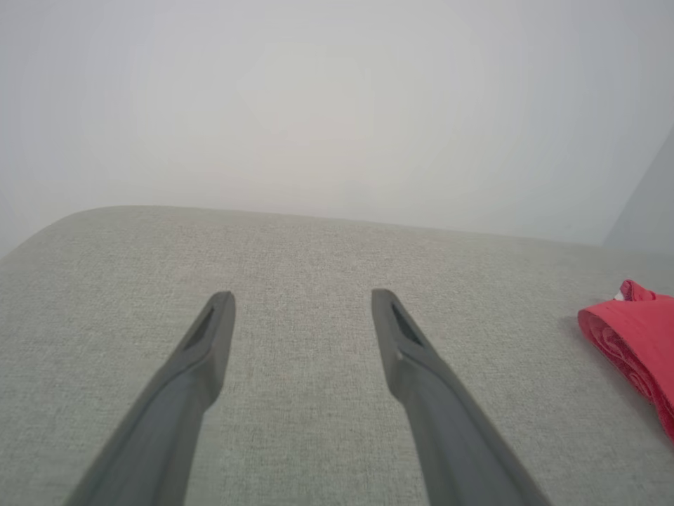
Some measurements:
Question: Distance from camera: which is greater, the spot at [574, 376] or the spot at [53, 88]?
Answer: the spot at [53, 88]

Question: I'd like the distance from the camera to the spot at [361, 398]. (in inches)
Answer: about 8.9 inches

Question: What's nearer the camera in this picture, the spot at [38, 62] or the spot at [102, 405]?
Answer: the spot at [102, 405]

